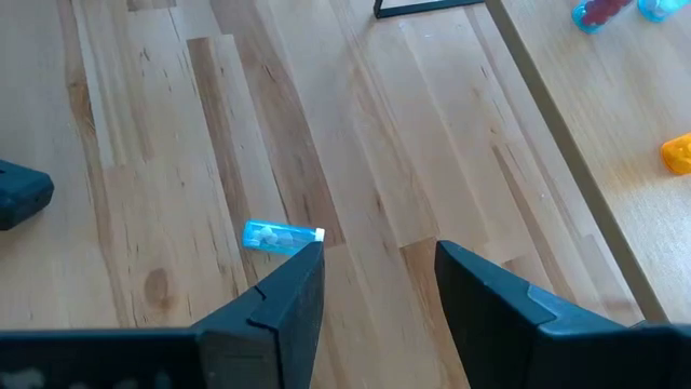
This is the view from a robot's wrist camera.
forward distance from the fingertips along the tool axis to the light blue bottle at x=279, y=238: 15 centimetres
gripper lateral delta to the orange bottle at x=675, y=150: Right: 18 centimetres
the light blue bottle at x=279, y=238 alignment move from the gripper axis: Left: 7 centimetres and down: 7 centimetres
